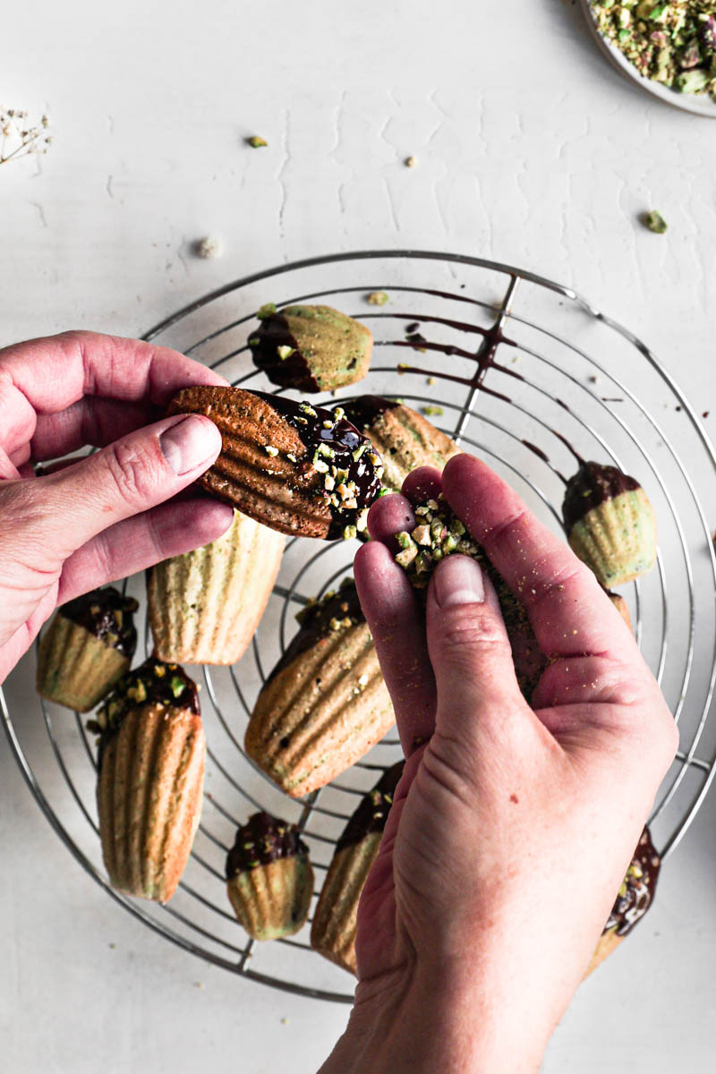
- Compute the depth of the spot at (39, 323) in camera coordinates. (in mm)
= 379
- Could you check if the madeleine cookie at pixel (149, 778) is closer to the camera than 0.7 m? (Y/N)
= Y
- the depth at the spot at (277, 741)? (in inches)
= 13.6
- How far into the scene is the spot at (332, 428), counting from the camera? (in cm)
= 29.6
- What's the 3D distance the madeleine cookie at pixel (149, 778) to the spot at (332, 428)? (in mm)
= 130
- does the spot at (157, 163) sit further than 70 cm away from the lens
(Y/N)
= N
